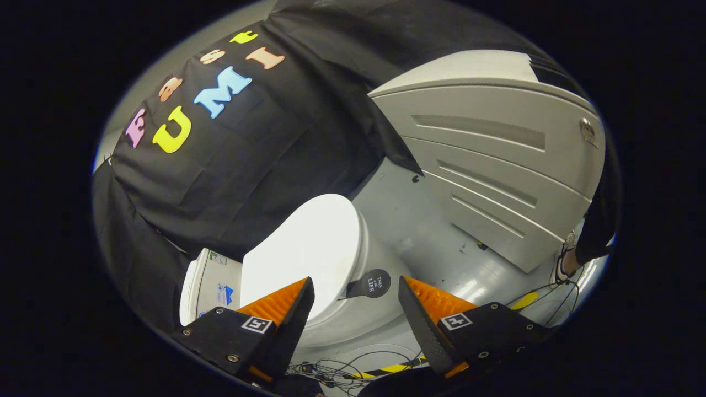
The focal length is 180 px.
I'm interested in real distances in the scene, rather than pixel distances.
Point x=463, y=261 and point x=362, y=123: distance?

Around 102.5 centimeters, point to point.

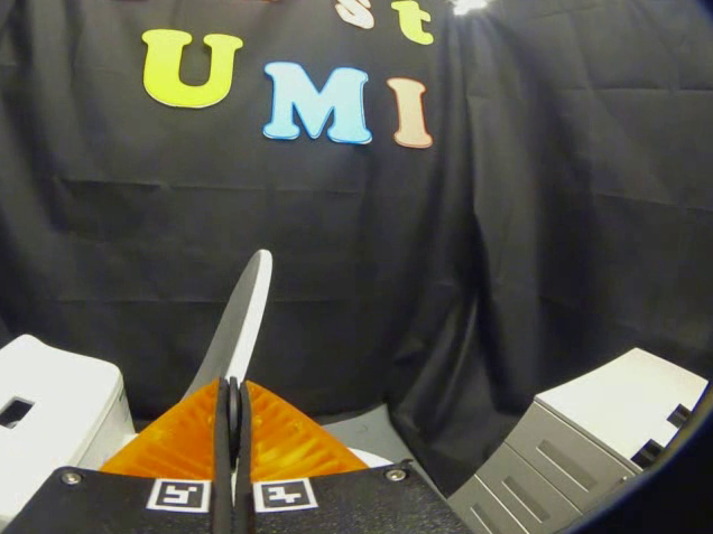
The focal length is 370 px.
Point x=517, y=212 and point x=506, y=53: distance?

Around 74.6 centimeters, point to point.

